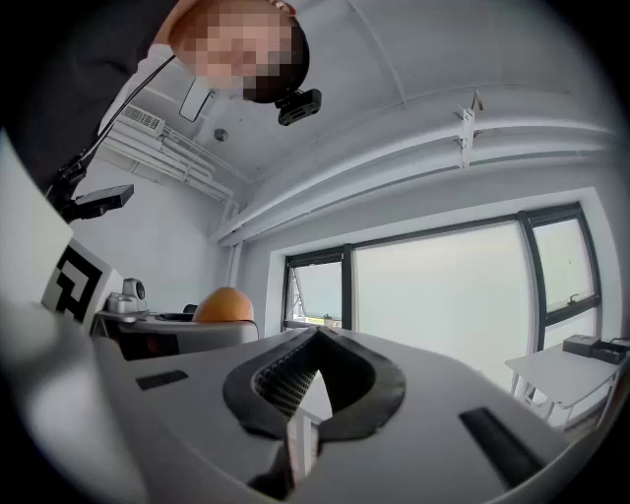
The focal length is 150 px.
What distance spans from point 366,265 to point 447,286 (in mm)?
728

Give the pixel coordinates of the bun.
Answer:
[225,305]

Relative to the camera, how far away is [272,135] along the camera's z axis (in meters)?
1.63

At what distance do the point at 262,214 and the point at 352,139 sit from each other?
1227 mm

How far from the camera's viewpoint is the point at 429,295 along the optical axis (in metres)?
1.01

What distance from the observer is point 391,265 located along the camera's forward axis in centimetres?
125.9

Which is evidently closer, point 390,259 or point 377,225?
point 377,225

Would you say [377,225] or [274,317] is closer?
[377,225]

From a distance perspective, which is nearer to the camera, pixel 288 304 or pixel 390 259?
pixel 390 259

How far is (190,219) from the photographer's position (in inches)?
71.41

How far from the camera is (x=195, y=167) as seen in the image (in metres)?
1.57

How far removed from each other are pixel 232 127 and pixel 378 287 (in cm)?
259.9

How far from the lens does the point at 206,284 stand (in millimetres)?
1901

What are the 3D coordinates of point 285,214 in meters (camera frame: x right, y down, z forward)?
(-0.282, -0.341, 1.285)

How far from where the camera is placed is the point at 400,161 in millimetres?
743

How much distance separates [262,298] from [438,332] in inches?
69.67

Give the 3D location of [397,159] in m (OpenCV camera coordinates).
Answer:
(0.475, -0.554, 0.747)

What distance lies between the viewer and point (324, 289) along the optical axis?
67.70 inches
